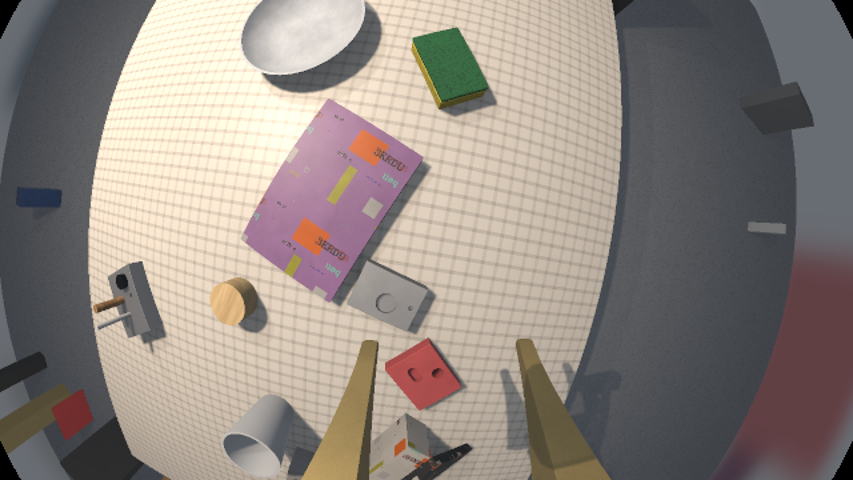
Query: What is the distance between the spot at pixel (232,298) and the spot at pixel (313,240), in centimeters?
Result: 12 cm.
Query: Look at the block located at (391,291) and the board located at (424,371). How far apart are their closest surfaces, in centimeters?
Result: 3 cm.
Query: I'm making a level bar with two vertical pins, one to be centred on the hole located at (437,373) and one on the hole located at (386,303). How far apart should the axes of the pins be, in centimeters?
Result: 10 cm.
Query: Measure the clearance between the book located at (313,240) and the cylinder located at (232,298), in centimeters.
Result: 4 cm.
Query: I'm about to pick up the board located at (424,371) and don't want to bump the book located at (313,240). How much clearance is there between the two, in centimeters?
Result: 10 cm.
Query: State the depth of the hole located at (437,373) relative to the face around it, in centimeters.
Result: 2 cm.
